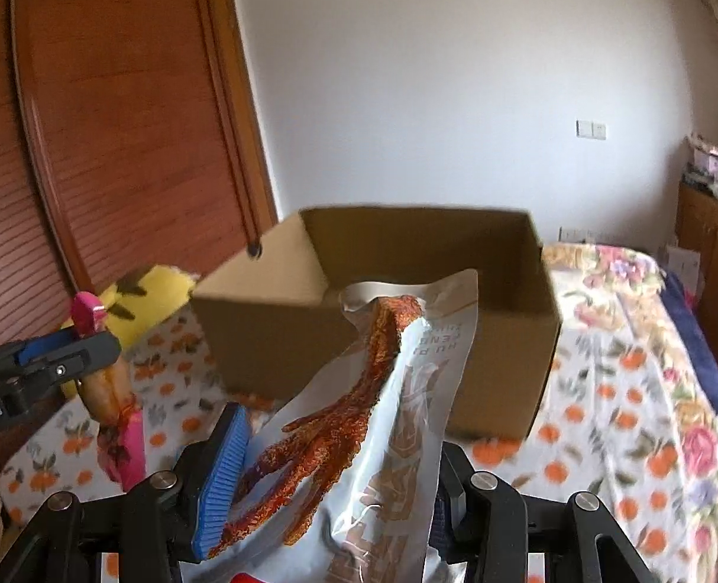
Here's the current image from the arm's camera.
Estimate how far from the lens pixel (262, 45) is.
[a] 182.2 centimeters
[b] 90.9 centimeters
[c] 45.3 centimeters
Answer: a
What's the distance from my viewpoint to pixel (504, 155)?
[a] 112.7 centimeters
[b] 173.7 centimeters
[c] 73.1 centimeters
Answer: b
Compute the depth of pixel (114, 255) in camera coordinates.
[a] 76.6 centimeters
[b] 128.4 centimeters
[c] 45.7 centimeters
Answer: a
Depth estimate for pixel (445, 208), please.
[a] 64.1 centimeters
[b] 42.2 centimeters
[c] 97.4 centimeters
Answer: b
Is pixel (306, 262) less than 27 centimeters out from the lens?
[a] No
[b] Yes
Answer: a
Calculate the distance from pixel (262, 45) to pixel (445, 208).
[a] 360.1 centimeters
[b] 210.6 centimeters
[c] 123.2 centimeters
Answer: b
